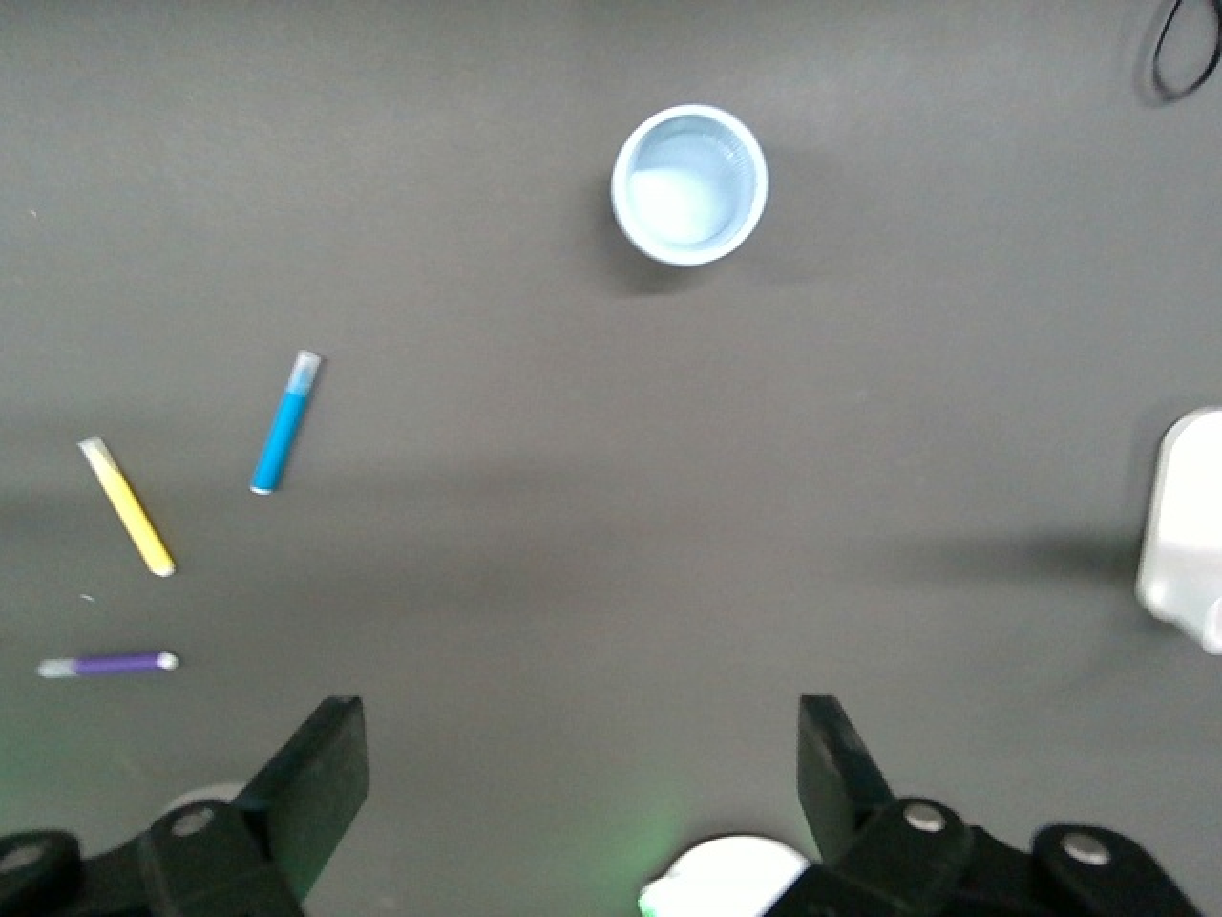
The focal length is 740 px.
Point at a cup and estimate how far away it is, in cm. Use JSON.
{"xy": [690, 180], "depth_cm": 52.3}
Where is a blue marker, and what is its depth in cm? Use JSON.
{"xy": [264, 482], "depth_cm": 61.8}
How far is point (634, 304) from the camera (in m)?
0.56
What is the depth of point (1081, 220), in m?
0.52
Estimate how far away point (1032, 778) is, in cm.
64.9
